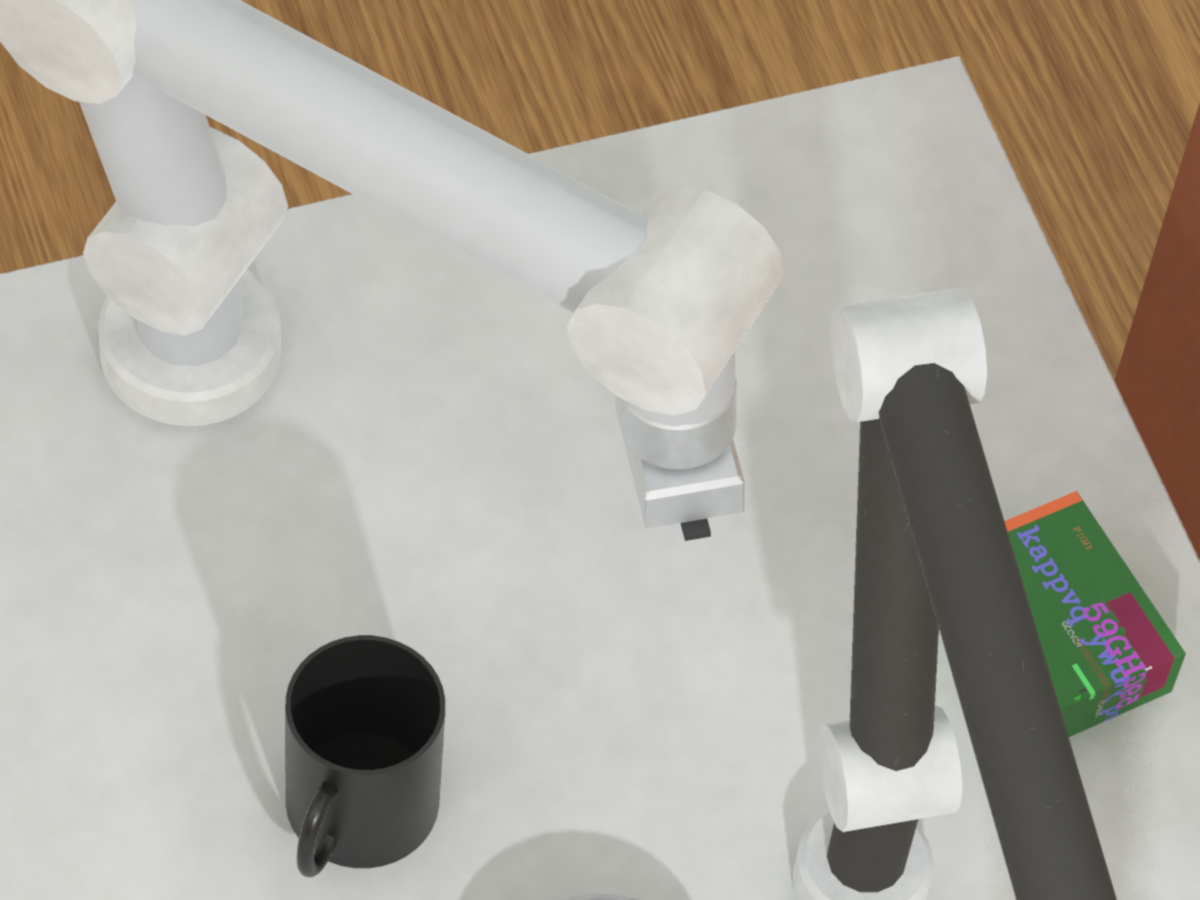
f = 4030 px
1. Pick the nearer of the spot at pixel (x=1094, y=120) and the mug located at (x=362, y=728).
It looks like the mug located at (x=362, y=728) is nearer.
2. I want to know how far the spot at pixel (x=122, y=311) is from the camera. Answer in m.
Maybe 2.48 m.
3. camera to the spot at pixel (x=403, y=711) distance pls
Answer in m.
It's 2.33 m away.
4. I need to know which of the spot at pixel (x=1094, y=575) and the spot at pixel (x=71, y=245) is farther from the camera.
The spot at pixel (x=71, y=245) is further away.
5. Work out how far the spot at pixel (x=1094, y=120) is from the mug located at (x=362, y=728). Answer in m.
My estimate is 1.51 m.
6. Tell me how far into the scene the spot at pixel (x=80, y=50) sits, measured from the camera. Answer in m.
Roughly 2.21 m from the viewpoint.
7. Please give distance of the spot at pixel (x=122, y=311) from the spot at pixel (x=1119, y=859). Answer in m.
Estimated: 0.69 m.
